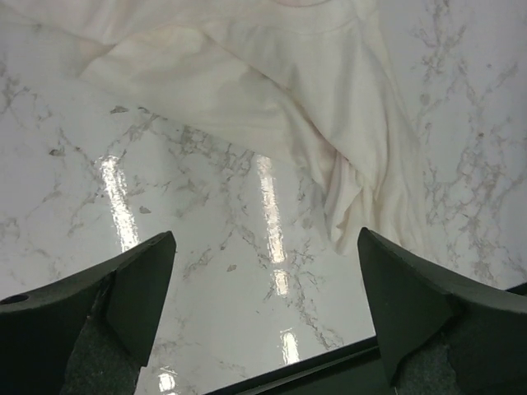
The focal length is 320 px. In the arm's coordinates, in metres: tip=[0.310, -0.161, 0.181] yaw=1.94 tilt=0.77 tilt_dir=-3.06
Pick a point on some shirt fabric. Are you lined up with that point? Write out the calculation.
Shirt fabric: pixel (314, 115)
Where the gripper would land if lowered vertically: (218, 192)
Offset right in the picture ≈ 0.091 m
Offset up in the picture ≈ 0.073 m
Picture right, in the arm's axes = (cos(yaw), sin(yaw)) = (cos(1.94), sin(1.94)) = (-0.361, 0.933)
Picture up, in the arm's axes = (-sin(yaw), cos(yaw)) = (-0.933, -0.361)
Move = offset right · picture right + offset up · picture up = 0.091 · (-0.361, 0.933) + 0.073 · (-0.933, -0.361) = (-0.101, 0.059) m
Goal = tip + move = (0.310, -0.161) + (-0.101, 0.059) = (0.209, -0.102) m
Length of the move = √((-0.101)² + 0.059²) = 0.117 m
Lined up (within 0.02 m)? 0.117 ≥ 0.02, so no
